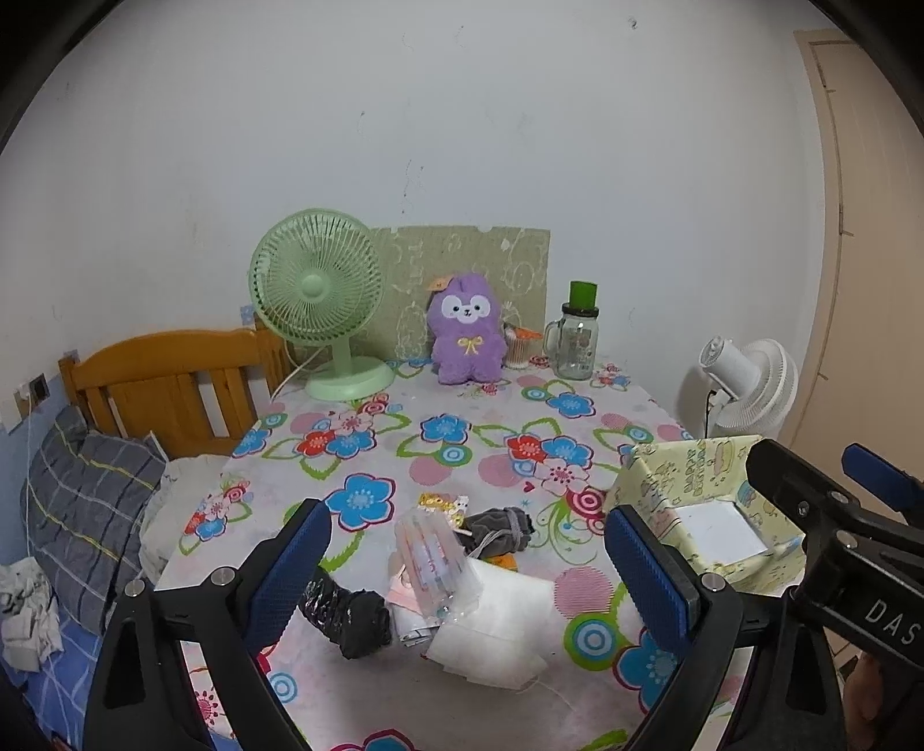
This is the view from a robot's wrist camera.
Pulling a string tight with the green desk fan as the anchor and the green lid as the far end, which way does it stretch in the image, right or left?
Right.
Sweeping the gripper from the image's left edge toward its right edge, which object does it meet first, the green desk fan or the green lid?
The green desk fan.
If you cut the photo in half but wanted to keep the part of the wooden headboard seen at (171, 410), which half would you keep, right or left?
Left.
